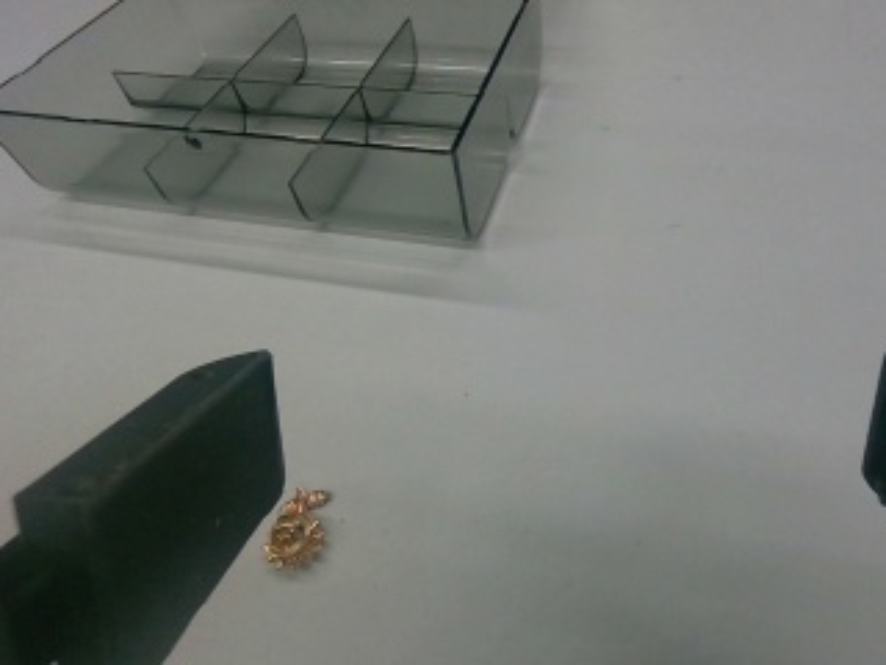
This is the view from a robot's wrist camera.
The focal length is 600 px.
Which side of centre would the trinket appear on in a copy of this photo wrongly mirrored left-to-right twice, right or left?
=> left
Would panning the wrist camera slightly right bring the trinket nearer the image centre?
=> no
